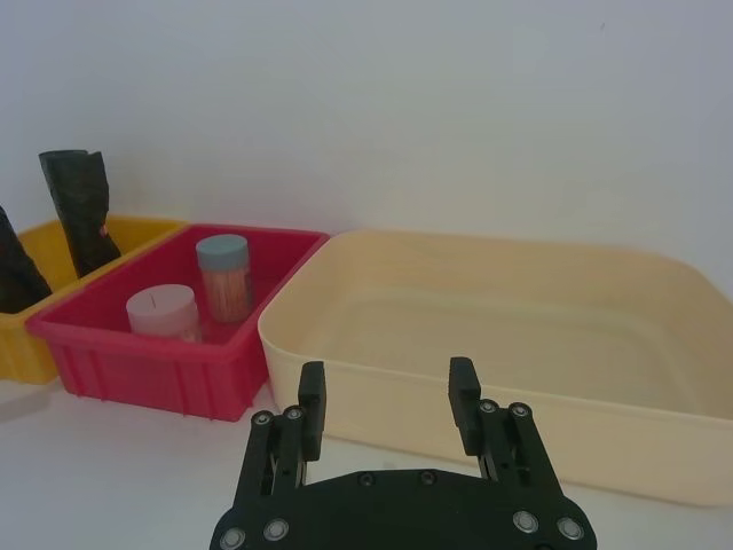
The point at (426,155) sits 47.2 cm from the camera.
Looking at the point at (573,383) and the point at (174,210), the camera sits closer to the point at (573,383).
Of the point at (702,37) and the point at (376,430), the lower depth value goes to the point at (376,430).
